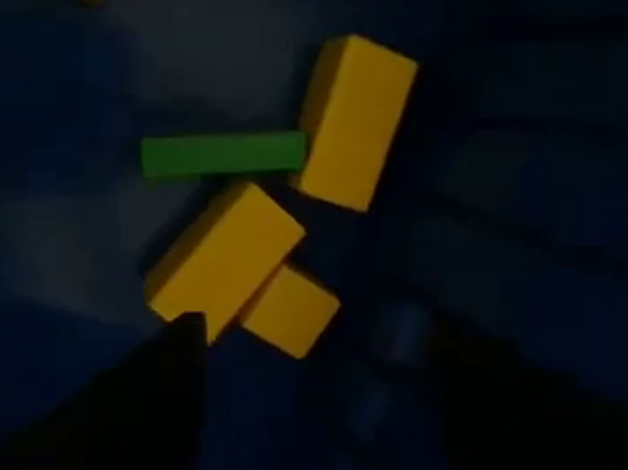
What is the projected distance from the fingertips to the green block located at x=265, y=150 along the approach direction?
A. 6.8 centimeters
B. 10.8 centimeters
B. 10.8 centimeters
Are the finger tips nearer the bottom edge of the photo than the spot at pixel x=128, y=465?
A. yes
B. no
B. no
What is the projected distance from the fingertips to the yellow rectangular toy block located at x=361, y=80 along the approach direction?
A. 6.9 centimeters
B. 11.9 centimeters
B. 11.9 centimeters
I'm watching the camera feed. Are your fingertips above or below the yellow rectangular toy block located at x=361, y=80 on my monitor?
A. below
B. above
A. below
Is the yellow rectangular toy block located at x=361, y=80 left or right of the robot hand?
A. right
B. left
A. right
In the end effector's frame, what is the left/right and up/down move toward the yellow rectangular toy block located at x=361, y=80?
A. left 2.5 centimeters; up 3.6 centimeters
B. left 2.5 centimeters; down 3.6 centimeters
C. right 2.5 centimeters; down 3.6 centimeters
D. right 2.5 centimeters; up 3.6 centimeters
D. right 2.5 centimeters; up 3.6 centimeters
